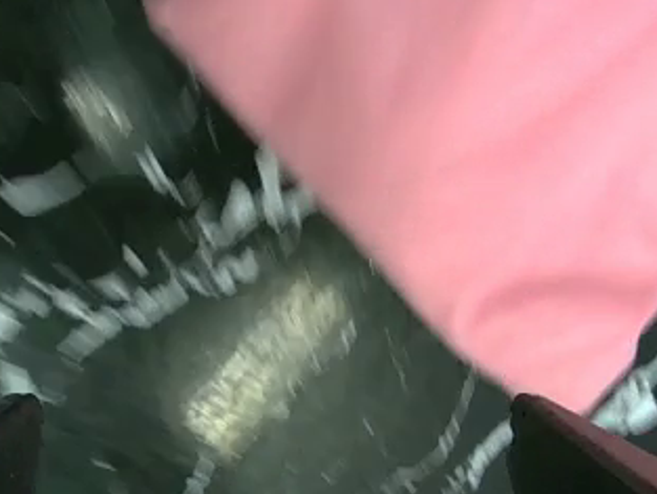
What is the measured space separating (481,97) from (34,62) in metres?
0.124

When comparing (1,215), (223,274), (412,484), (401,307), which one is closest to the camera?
(1,215)

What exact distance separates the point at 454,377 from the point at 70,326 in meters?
0.129

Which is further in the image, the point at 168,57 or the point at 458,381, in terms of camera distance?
the point at 458,381

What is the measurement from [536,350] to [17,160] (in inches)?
6.83

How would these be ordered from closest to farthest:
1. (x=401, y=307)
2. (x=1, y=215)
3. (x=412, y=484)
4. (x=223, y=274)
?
1. (x=1, y=215)
2. (x=223, y=274)
3. (x=401, y=307)
4. (x=412, y=484)

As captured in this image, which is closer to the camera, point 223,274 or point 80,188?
point 80,188

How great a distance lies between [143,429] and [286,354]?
4.9cm

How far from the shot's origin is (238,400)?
0.828ft

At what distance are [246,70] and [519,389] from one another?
0.464 feet

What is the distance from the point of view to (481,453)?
294 millimetres

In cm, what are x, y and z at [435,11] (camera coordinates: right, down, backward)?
(2.9, -6.4, -23.4)

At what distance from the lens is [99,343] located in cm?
23.1

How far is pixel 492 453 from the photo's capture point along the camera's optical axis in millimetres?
296

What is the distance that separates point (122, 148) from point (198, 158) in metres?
0.021

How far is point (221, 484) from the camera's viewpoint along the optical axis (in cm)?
25.8

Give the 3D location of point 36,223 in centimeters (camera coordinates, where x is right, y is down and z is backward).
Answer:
(-7.8, -0.6, -21.6)

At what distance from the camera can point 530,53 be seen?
0.246 meters

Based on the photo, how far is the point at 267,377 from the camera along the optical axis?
25.4 cm

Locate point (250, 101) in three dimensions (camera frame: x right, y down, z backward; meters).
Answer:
(-0.021, -0.038, -0.222)

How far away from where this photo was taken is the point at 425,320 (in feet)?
0.882

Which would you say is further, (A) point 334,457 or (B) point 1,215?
(A) point 334,457

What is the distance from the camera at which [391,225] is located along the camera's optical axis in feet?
0.803
